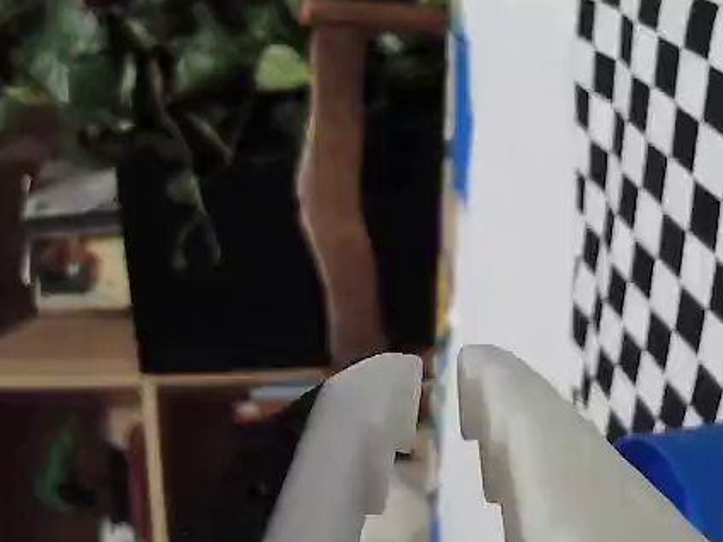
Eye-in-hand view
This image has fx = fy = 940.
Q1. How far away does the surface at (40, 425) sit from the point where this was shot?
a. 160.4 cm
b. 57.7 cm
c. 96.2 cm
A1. a.

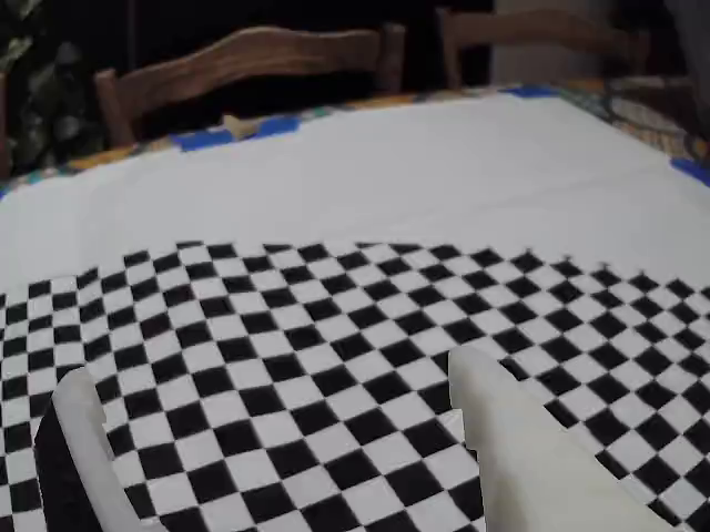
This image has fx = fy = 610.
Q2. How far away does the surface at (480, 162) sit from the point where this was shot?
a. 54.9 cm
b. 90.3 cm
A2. a.

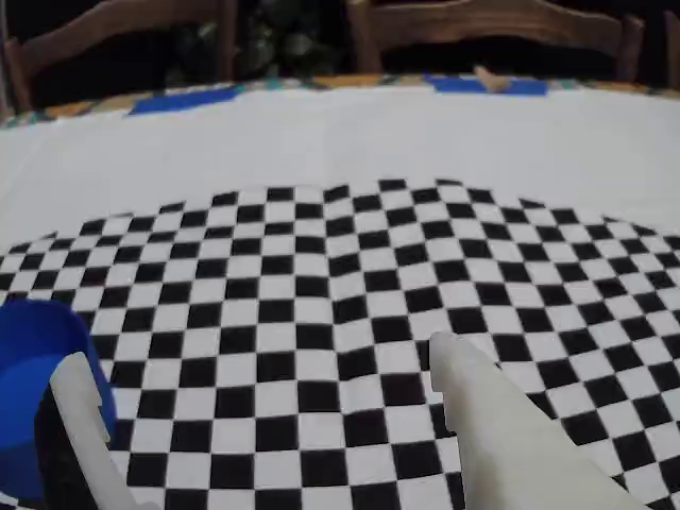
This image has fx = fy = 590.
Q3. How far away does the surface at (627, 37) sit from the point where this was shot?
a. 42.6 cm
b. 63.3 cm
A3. b.

